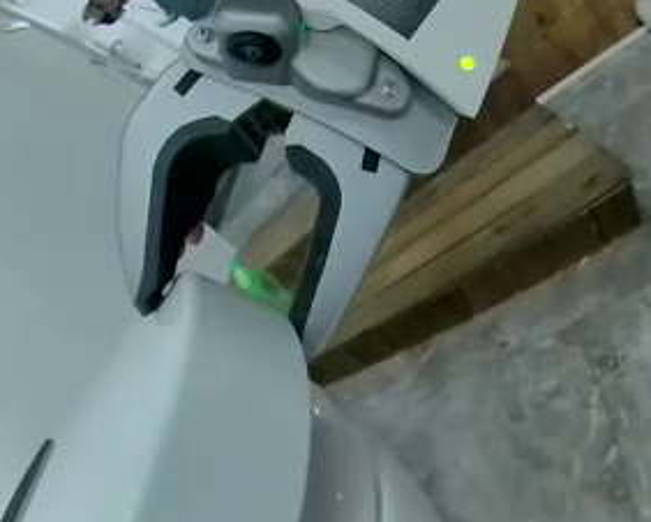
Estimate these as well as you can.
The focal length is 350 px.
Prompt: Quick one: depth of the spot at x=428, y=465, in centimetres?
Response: The spot at x=428, y=465 sits about 56.7 cm away.

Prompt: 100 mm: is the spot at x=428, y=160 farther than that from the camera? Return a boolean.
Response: true

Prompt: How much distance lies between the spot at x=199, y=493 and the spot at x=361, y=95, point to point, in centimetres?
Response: About 13.9 cm.

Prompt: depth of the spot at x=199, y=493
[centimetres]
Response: It's 6.8 cm away.

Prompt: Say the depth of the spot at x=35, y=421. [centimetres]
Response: Its depth is about 49.0 cm.

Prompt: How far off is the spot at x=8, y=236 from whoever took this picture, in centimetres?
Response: The spot at x=8, y=236 sits about 70.0 cm away.

